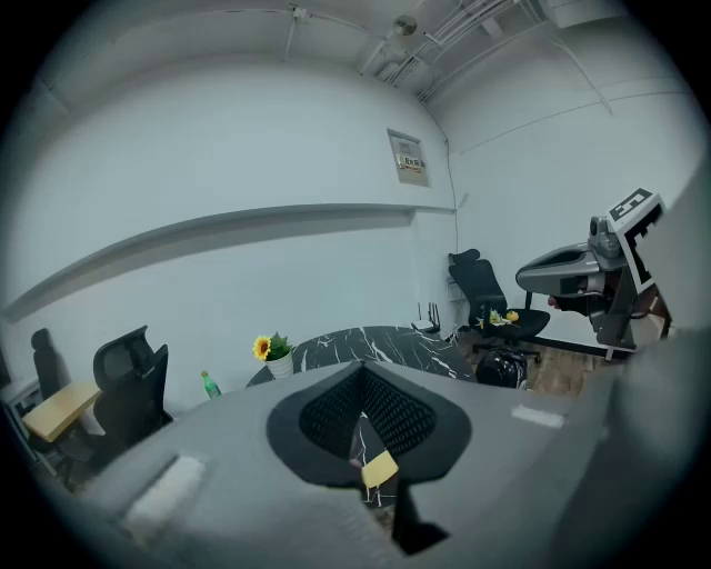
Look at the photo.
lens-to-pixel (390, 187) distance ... 47 in.
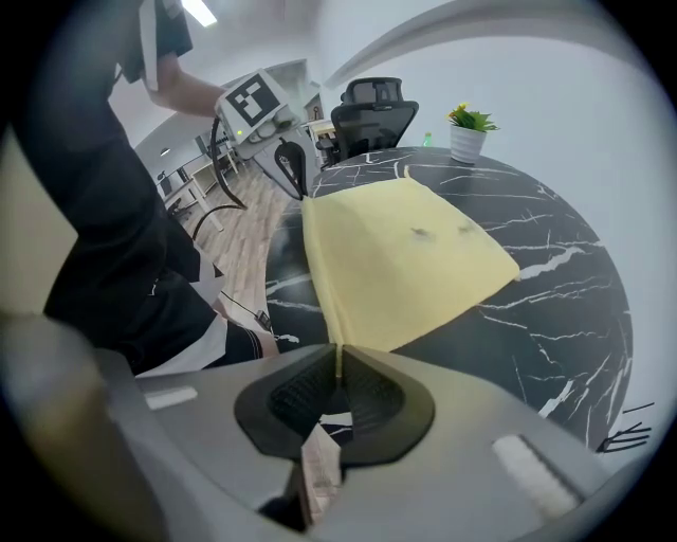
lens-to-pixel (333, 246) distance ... 8 in.
